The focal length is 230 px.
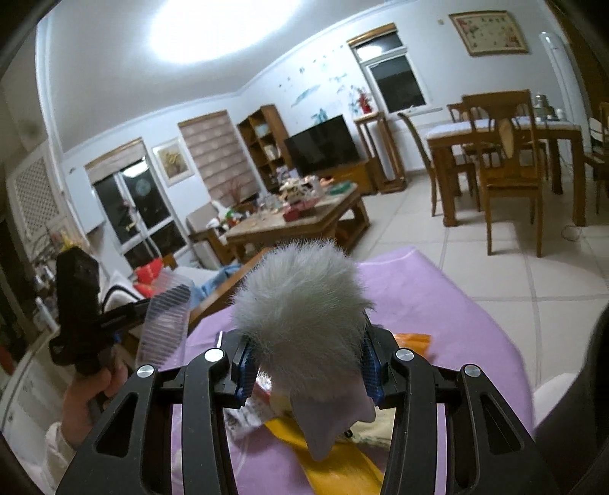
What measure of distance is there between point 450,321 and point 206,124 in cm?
451.1

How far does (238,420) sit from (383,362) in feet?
0.83

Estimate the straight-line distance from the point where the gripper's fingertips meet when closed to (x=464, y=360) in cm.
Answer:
19.2

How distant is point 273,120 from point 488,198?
3.67 m

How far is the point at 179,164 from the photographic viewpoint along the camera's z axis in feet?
10.52

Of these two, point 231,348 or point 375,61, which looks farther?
point 375,61

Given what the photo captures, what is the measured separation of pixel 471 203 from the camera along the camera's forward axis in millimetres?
1886

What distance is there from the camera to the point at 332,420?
10.4cm

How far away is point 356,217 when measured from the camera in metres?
2.36

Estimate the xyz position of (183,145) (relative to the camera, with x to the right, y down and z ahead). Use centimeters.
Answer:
(-204.3, -183.2, 322.2)

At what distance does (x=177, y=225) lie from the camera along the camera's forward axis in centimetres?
323.8

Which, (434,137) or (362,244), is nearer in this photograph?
(434,137)

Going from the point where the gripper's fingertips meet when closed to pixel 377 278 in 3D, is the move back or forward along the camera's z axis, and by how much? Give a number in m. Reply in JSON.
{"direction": "forward", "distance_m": 0.260}

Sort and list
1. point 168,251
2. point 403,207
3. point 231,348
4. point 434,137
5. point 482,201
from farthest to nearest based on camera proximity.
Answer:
point 168,251
point 403,207
point 482,201
point 434,137
point 231,348

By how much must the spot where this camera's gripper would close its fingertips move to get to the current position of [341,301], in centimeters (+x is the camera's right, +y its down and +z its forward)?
(1.3, -1.8, -3.8)

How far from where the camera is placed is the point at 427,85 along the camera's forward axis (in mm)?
2292

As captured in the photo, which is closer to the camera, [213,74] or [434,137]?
[434,137]

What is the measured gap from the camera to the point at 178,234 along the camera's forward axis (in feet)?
10.69

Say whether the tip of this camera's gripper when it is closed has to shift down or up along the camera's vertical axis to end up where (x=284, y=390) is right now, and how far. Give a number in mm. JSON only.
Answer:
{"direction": "down", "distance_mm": 23}

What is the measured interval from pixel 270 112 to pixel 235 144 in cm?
90.7

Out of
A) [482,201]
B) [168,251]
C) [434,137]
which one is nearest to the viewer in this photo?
[434,137]

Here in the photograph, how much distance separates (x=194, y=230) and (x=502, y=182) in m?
3.65

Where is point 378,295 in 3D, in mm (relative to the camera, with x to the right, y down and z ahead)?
(112, 62, 350)

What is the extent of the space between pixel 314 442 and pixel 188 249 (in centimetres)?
368.0

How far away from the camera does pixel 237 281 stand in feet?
3.39

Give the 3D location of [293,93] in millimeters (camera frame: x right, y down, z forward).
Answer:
(-212, -2791, 3351)

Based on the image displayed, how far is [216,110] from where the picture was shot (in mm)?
3585
